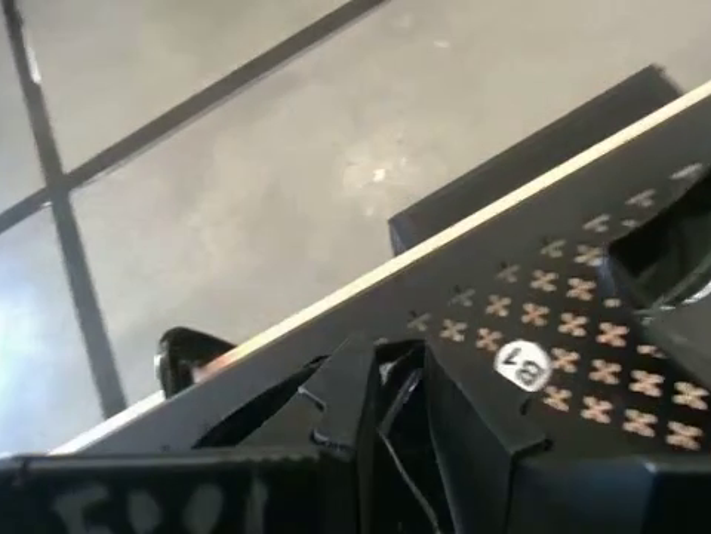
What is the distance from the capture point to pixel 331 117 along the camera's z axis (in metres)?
1.388

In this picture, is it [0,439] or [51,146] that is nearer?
[0,439]

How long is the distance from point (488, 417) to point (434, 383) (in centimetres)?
2.5

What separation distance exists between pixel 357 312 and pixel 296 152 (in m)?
1.281

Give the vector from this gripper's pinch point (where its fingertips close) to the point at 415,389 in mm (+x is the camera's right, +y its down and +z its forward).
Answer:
(5, 13, 21)

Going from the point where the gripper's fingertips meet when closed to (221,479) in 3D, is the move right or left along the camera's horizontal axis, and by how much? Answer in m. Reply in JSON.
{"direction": "left", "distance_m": 0.021}

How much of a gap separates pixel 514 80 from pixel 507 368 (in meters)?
1.316

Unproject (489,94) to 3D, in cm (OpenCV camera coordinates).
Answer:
(36.2, -46.6, 129.1)

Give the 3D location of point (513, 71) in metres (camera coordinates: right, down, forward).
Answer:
(0.427, -0.527, 1.294)

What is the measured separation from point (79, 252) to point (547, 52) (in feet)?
4.831

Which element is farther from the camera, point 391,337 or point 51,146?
point 51,146

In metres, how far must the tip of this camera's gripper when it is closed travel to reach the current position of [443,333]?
0.045

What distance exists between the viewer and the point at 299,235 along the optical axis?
1.303 meters

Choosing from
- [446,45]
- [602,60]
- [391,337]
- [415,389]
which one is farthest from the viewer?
[446,45]

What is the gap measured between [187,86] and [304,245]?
0.712 metres

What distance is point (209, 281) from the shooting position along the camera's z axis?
132.7 centimetres

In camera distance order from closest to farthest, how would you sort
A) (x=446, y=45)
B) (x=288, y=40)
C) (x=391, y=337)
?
(x=391, y=337)
(x=446, y=45)
(x=288, y=40)

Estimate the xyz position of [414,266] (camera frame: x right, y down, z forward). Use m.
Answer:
(0.019, 0.000, 0.159)

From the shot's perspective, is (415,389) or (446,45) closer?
(415,389)

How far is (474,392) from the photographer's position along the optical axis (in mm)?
76

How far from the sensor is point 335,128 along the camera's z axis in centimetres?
137.5

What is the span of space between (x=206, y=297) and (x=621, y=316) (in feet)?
4.177

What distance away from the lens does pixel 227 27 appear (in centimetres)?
158.7

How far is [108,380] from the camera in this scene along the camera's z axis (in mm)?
1312

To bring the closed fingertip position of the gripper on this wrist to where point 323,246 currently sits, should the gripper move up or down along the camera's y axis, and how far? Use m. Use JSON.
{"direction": "up", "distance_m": 0.073}

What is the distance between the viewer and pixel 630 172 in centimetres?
15.1

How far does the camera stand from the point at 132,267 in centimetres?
140.1
